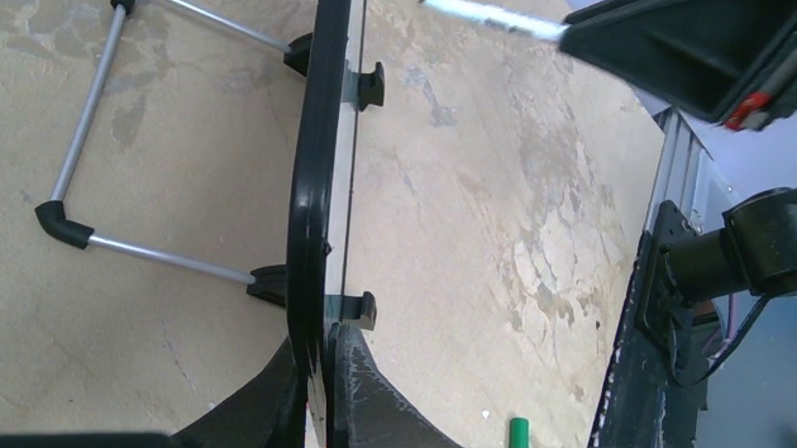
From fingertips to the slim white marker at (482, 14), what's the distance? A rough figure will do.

20 centimetres

